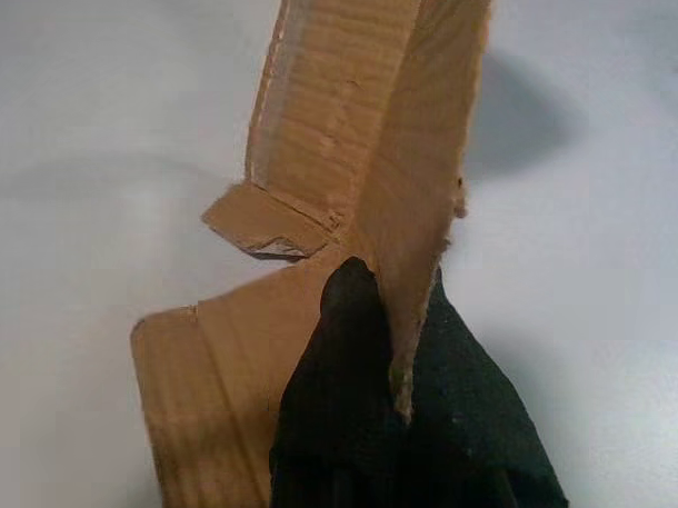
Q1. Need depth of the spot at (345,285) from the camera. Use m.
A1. about 0.084 m

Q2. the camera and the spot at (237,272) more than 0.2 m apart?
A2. no

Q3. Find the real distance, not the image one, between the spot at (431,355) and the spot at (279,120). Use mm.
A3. about 118 mm

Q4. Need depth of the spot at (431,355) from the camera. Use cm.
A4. about 6.3 cm

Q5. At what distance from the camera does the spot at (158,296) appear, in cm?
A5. about 14.1 cm

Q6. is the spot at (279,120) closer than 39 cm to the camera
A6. yes

